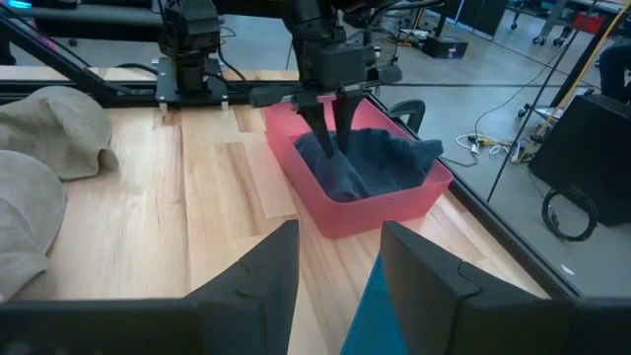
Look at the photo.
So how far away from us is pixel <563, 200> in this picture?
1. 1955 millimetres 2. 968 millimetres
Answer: 1
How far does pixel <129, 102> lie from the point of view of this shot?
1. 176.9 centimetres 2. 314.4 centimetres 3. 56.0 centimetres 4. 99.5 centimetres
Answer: 3
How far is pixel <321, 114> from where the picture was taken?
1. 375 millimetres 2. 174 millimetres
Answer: 1
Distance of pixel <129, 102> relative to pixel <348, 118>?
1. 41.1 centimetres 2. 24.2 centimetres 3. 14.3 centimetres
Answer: 1
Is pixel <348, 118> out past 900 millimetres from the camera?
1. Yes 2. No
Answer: 2
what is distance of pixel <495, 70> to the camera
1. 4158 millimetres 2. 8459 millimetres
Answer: 1
